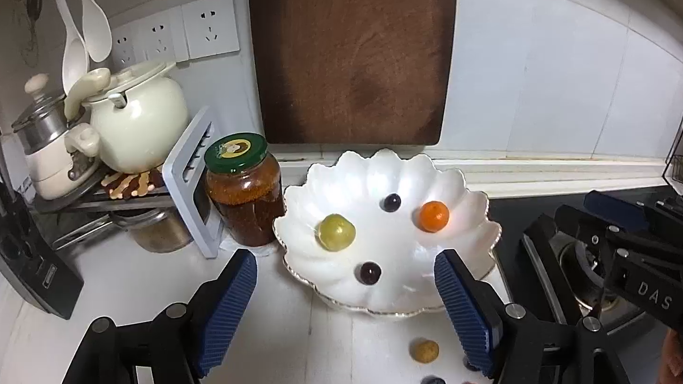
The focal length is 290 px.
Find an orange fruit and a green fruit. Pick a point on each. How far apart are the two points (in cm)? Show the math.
Orange fruit: pixel (434, 216), depth: about 39.0 cm
Green fruit: pixel (336, 232), depth: about 36.4 cm
Difference across the image: about 13.7 cm
Depth difference = 39.0 - 36.4 = 2.6 cm
Straight-line distance = sqrt(difference across the image^2 + depth difference^2) = sqrt(13.7^2 + 2.6^2) = 13.9 cm
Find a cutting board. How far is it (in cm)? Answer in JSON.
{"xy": [353, 17], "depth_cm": 32.7}
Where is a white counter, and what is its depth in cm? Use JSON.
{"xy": [302, 352], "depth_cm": 28.0}
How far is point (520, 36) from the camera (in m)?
0.349
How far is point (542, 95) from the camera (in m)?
0.406
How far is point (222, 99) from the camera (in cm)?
42.6
